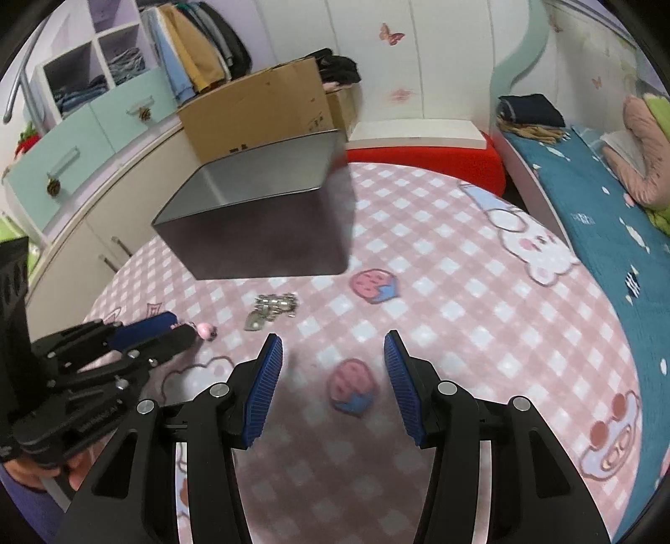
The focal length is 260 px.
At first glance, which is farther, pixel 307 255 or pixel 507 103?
pixel 507 103

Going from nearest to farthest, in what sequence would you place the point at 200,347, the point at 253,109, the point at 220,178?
the point at 200,347, the point at 220,178, the point at 253,109

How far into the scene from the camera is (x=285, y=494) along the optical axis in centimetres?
9.8

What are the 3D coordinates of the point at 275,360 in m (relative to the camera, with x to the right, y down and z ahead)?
(-0.024, 0.035, 0.106)

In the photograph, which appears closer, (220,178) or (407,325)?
(407,325)

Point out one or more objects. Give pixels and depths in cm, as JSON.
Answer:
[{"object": "tin", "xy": [256, 217], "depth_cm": 14.8}]

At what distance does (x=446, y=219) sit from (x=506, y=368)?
12.5cm

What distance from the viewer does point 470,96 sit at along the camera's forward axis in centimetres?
97.1

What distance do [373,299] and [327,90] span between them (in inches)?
44.08

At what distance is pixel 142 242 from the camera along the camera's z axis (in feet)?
2.255

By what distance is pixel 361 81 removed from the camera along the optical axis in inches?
42.59

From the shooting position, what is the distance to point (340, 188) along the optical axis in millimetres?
166

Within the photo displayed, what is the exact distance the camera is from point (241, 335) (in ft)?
0.550

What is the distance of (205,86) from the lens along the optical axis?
745 millimetres

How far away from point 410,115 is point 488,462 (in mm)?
1523

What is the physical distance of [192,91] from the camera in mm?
736

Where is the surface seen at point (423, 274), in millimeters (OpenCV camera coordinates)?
(62, -3, 164)

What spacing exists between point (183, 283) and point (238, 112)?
70.9 cm
